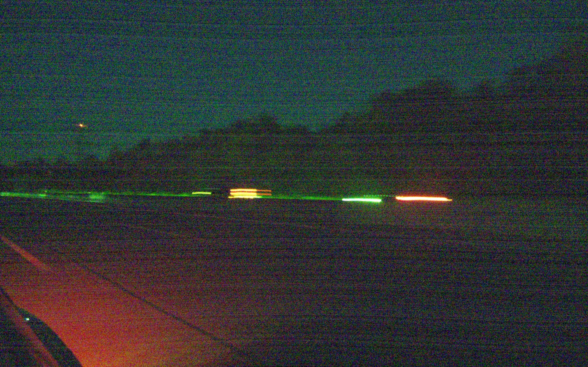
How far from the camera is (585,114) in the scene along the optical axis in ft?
83.3

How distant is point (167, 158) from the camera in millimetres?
67607

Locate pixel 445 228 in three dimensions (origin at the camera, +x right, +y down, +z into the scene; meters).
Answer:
(4.87, 1.41, 9.56)

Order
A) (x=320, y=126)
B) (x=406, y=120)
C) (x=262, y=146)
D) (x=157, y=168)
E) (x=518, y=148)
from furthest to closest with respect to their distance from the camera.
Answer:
(x=157, y=168)
(x=320, y=126)
(x=262, y=146)
(x=406, y=120)
(x=518, y=148)

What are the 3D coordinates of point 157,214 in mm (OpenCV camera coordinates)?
(-7509, 1779, 17406)

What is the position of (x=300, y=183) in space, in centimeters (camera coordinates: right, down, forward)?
(156, 9, 4164)

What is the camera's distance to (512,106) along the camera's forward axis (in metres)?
27.1

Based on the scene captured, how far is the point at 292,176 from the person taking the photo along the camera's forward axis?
42741 mm

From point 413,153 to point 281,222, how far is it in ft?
77.7

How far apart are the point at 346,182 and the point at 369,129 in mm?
7080

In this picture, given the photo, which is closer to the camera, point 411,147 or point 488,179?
point 488,179

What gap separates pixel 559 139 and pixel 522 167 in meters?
3.44

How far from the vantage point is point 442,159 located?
93.6 ft

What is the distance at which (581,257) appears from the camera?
19.3 ft

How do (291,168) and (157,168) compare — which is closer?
(291,168)

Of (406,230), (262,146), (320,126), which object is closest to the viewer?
(406,230)

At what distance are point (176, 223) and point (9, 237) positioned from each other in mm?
5268

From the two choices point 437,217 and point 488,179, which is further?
point 488,179

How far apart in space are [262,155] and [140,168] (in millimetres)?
46242

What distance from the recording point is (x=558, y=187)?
78.9ft

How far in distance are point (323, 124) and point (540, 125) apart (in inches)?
1595

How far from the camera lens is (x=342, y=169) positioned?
37.7 metres

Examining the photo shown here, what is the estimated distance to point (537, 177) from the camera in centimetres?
2607
